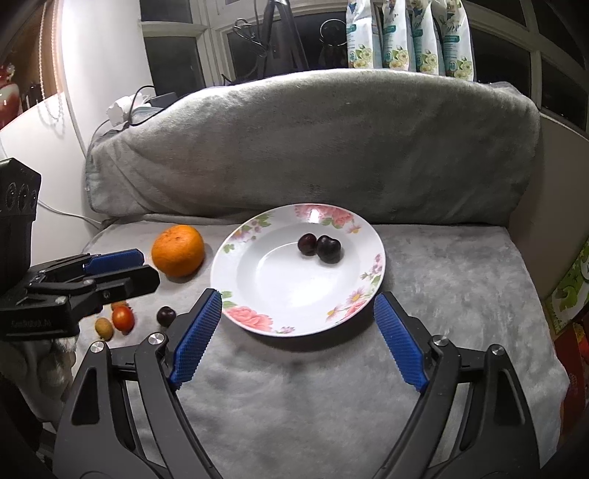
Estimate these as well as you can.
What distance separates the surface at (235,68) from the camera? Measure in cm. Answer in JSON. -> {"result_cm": 86.9}
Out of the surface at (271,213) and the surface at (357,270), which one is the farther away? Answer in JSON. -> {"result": "surface at (271,213)"}
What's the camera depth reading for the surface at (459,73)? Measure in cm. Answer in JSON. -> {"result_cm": 25.2}
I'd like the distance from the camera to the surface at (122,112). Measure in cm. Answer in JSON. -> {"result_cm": 28.7}
